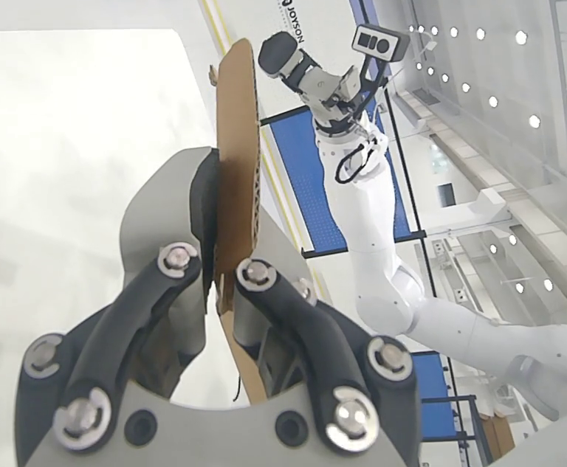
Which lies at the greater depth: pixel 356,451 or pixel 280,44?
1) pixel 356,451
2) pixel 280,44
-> 2) pixel 280,44
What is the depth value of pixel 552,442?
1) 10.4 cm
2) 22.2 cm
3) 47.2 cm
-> 3) 47.2 cm
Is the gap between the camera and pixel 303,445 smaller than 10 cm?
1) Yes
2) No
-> 1) Yes
